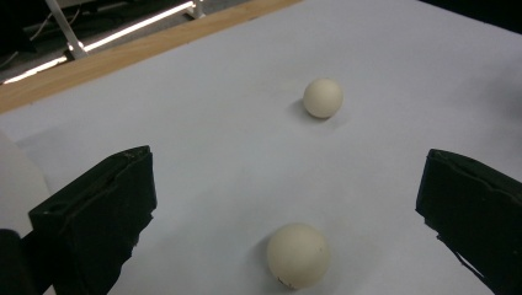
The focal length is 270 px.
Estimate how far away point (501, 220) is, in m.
0.061
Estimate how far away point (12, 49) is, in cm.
128.2
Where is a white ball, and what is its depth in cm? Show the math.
Pixel: (298, 251)
Edges: (267, 256), (329, 256)
Size in the image = 329 - 267 = 62 px
Real size ~ 3.8 cm
Distance = focal length * real size / size in the image = 270 * 3.8 / 62 = 16.5 cm
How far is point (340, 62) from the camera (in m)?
0.355
